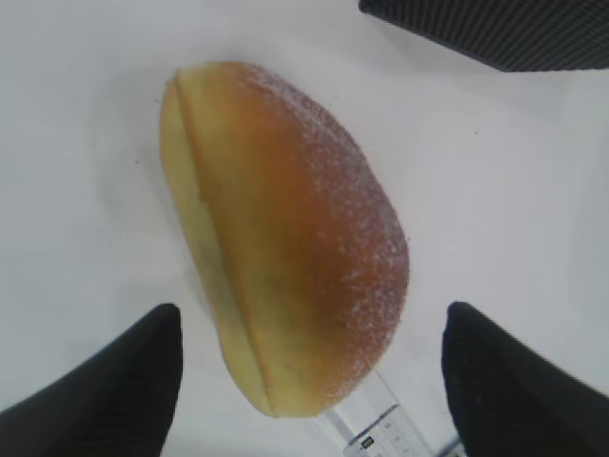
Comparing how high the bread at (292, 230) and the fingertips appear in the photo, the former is higher.
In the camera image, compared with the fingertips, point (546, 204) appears higher.
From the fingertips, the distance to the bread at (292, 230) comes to 2.9 centimeters.
